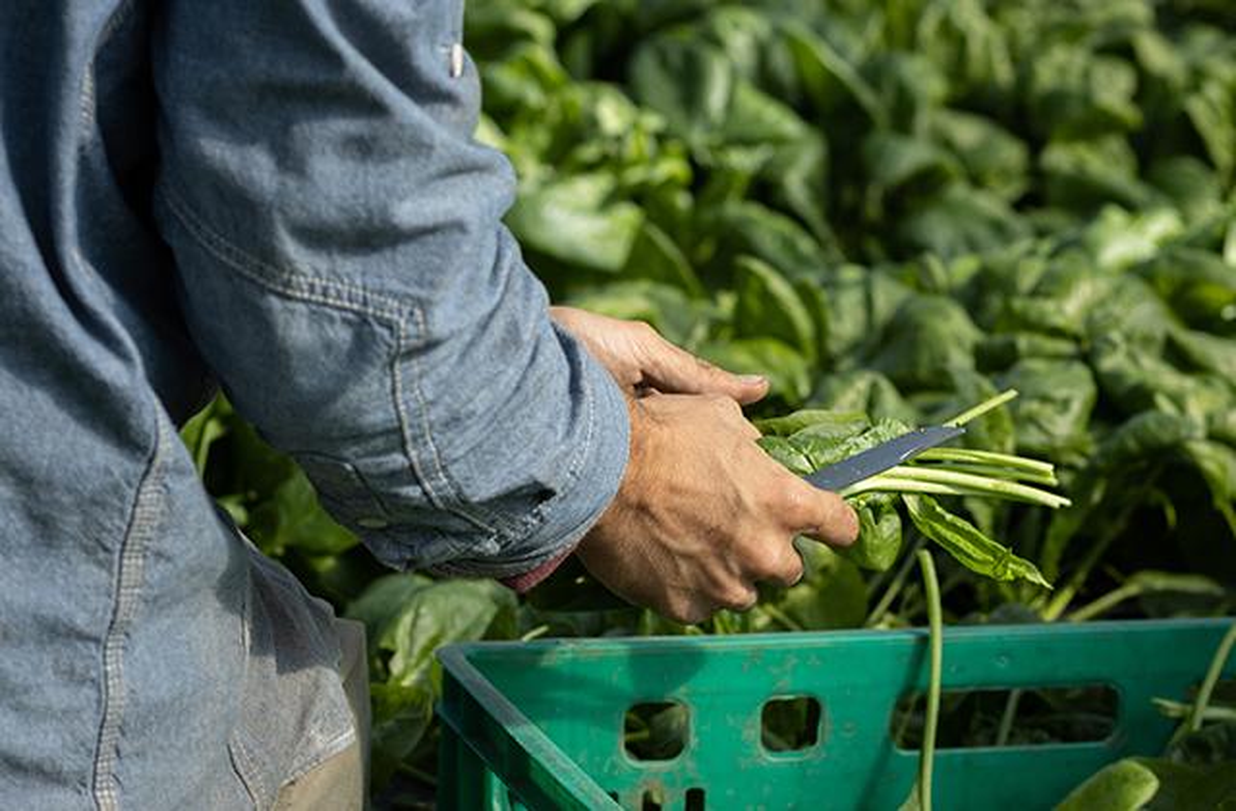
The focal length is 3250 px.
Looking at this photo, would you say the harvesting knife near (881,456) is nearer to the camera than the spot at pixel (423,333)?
No
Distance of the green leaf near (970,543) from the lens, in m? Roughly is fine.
Approximately 1.72 meters
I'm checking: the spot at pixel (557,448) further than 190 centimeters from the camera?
No
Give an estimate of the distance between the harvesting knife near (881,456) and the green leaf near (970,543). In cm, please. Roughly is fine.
Approximately 8 centimeters
